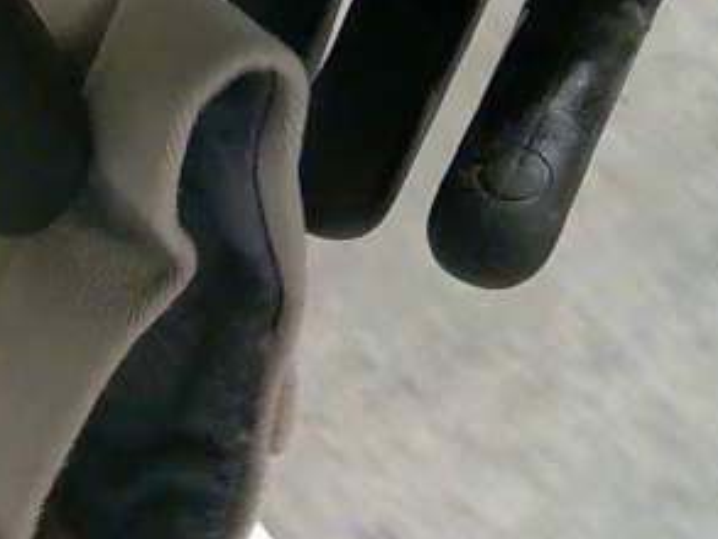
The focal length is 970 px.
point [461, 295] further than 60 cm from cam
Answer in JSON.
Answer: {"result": true}
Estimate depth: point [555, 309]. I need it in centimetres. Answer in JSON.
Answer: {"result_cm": 74.1}
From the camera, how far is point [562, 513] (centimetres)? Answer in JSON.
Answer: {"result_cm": 73.3}
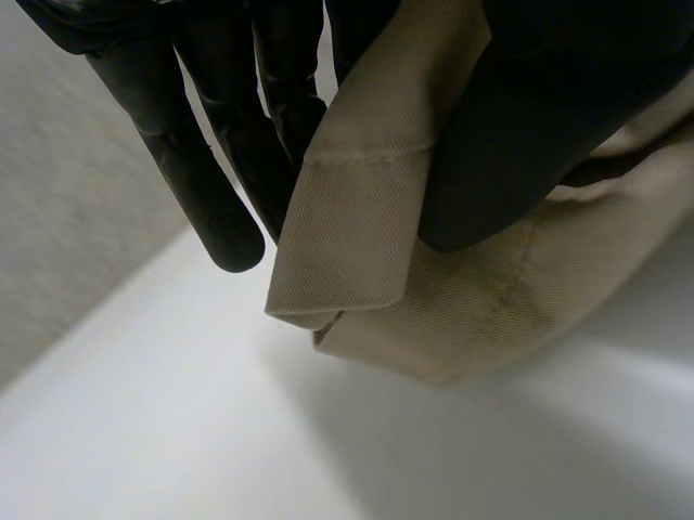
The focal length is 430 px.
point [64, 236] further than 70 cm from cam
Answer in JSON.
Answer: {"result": false}
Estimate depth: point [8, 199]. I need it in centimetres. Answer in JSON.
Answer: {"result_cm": 48.8}
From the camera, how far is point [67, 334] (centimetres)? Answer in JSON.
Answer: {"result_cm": 53.9}
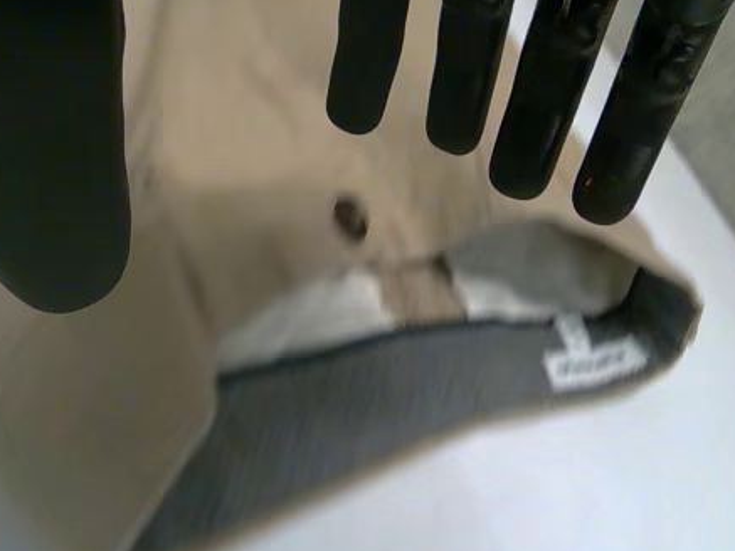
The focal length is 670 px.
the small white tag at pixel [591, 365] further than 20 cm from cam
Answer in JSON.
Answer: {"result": true}
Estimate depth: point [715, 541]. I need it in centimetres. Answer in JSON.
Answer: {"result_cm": 32.3}
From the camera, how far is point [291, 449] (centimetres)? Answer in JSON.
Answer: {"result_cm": 20.9}
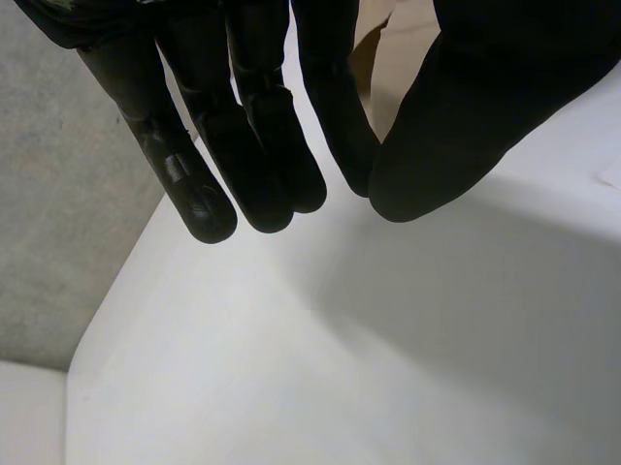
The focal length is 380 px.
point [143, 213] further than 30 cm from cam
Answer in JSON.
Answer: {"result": true}
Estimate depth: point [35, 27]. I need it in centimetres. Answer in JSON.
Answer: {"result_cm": 43.5}
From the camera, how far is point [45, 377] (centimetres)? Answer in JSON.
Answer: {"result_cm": 50.8}
